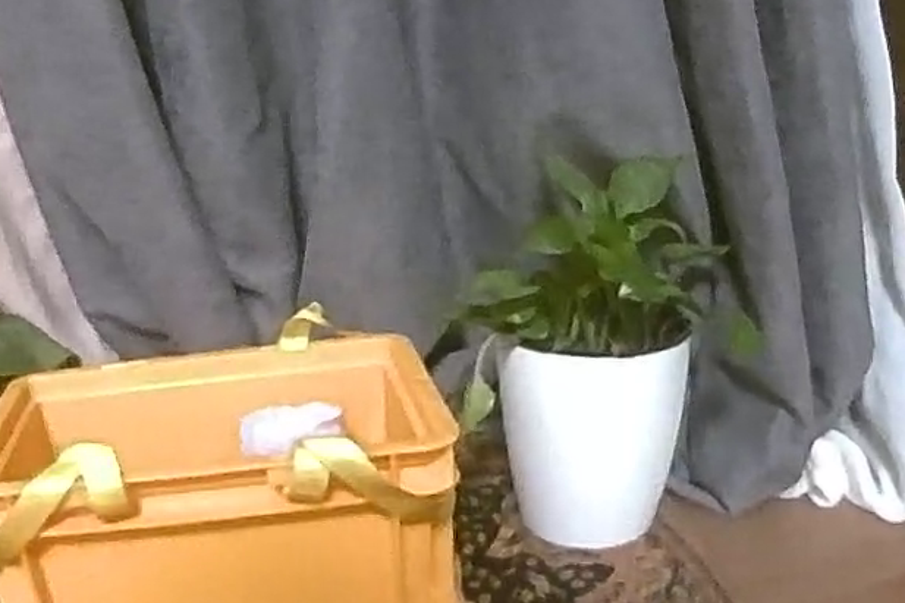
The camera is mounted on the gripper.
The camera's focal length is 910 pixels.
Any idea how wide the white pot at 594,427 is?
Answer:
12.3cm
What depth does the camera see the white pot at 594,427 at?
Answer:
59.5cm
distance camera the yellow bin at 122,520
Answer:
49.5cm
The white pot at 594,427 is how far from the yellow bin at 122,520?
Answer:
31.3cm
